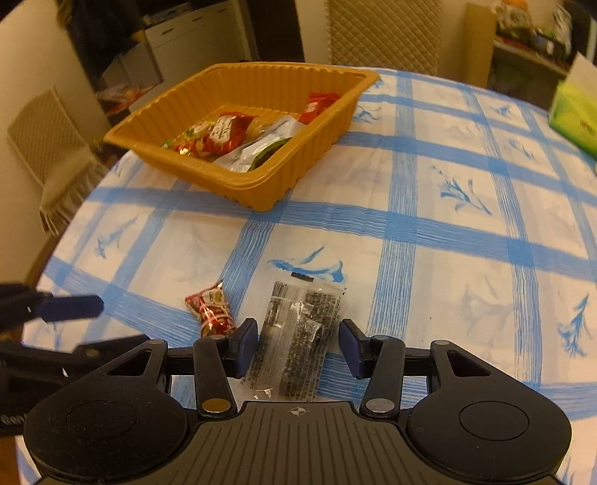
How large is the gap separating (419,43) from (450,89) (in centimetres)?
64.4

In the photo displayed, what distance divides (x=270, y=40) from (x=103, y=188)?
3.052m

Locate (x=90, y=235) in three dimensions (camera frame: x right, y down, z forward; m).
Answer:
(-0.247, -0.026, 0.264)

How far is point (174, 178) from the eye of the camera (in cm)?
28.8

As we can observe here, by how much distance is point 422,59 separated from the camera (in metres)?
0.756

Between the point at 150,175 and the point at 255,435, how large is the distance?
1.118 feet

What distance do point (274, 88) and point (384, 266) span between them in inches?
10.92

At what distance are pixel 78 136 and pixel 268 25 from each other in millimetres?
2221

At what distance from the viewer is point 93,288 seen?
22.0 cm

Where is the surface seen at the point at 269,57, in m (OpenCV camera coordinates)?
(-0.320, -2.263, 2.546)

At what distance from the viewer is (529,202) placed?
204 millimetres

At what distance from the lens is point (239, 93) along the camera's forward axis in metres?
0.352

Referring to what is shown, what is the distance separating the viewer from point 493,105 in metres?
0.315

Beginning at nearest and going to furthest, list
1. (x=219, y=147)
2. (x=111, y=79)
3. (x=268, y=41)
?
(x=219, y=147) < (x=111, y=79) < (x=268, y=41)

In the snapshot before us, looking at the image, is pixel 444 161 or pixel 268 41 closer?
pixel 444 161

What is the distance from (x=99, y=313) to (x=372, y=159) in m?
0.280

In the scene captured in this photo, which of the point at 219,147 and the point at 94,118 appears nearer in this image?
the point at 219,147

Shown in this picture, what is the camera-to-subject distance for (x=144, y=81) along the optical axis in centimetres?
160.2

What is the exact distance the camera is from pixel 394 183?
0.235 metres

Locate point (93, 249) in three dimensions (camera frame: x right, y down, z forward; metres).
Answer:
(-0.228, -0.009, 0.249)

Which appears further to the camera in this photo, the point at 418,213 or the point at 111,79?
the point at 111,79

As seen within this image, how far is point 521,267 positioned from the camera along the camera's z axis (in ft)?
0.562

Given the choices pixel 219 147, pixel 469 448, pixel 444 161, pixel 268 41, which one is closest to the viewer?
pixel 469 448
